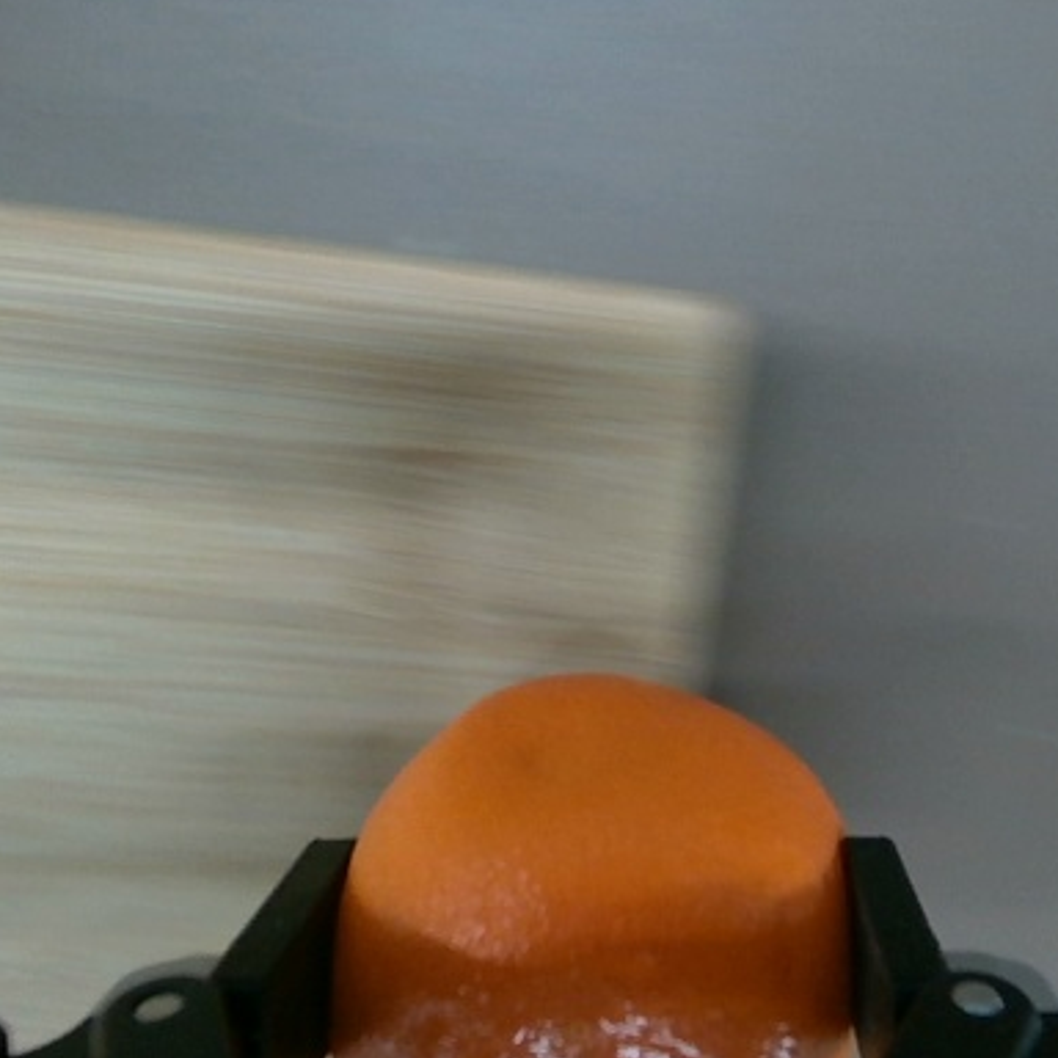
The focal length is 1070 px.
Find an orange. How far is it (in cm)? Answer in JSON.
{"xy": [593, 907], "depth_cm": 12.1}
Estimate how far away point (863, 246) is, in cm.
21.8
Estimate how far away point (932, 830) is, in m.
0.255
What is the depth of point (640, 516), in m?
0.209
